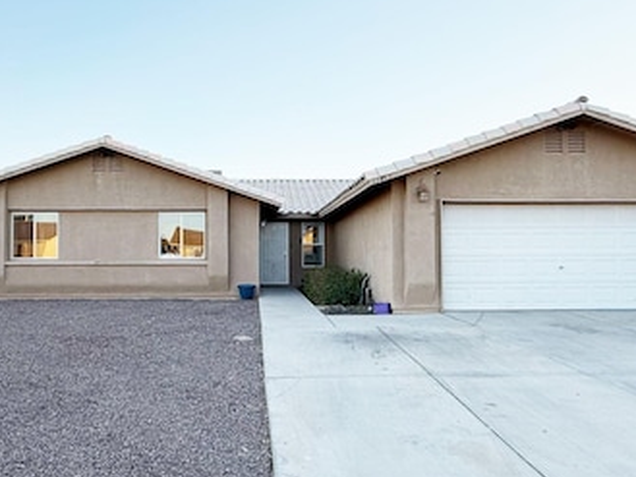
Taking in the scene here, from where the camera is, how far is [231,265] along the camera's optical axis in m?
13.9

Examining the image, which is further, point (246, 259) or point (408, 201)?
point (246, 259)

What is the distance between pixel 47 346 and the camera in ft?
24.5

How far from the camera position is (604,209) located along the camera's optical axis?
38.6 feet

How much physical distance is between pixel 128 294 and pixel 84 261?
1.48 metres

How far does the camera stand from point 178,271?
13577 millimetres

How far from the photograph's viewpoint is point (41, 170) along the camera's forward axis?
43.0 ft

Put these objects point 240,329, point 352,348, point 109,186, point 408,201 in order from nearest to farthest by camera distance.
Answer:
point 352,348
point 240,329
point 408,201
point 109,186

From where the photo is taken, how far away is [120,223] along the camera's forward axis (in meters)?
13.5

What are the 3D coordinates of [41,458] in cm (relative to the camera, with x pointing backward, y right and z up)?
(-358, -202, -161)

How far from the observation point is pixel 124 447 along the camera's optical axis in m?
3.84

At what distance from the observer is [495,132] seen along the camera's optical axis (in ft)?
35.2

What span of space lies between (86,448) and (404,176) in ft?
28.0

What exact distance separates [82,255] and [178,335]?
6333mm

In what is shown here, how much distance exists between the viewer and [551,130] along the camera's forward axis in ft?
37.6

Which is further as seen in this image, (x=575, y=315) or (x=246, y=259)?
(x=246, y=259)

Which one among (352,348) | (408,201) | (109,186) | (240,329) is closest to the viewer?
(352,348)

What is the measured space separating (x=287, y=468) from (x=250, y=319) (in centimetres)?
687

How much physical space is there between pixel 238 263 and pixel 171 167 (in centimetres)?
313

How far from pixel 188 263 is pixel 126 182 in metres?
2.72

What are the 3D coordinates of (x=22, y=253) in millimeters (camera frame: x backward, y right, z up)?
(-13311, -8055, -423)

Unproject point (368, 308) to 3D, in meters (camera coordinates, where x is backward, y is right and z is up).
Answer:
(-11.78, 1.07, -1.57)

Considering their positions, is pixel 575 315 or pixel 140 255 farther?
pixel 140 255
